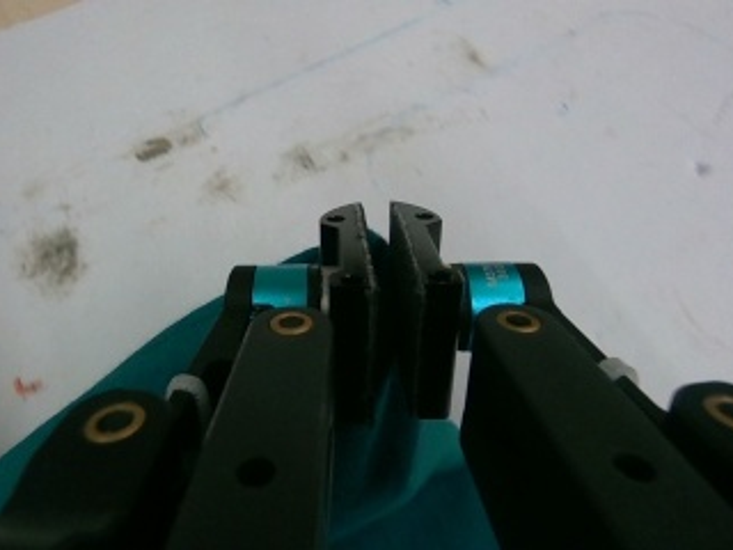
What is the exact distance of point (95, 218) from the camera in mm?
207

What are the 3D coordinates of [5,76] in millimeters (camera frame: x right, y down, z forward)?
(-195, -108, 256)

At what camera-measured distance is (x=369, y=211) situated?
20.2 cm

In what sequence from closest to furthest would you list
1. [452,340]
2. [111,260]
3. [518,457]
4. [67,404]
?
[518,457], [452,340], [67,404], [111,260]

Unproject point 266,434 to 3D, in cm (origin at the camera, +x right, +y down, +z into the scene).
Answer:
(-1.1, 1.8, 5.5)

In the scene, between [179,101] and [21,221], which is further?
[179,101]

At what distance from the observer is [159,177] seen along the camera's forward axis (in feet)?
0.71

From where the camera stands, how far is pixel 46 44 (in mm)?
267

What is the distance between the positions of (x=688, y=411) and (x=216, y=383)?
65 millimetres

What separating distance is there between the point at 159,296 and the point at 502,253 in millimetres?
132

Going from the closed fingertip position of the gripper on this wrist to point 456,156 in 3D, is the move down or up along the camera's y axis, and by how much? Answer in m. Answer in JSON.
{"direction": "up", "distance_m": 0.056}

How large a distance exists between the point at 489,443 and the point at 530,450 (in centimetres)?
1.4

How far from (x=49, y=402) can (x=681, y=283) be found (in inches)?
8.96

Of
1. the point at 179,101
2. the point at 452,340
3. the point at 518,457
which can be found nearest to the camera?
the point at 518,457

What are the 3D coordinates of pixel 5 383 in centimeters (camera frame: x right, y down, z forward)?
(-13.2, 4.0, 17.4)

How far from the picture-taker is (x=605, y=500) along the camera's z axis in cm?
4.8

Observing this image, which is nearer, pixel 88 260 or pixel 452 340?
pixel 452 340

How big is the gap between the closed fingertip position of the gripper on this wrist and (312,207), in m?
0.10

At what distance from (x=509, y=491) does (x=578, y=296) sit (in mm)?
127

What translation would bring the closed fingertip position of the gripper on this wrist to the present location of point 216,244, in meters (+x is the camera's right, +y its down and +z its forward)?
(-0.063, -0.019, 0.085)

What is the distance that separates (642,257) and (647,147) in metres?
0.05

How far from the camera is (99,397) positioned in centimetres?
6.1

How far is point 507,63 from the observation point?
0.24 m

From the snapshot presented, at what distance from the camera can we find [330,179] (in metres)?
0.21

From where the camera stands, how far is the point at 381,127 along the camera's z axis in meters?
0.22

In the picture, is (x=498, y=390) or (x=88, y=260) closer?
(x=498, y=390)

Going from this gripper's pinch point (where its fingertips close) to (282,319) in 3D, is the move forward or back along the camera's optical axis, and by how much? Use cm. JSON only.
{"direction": "back", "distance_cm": 3.5}
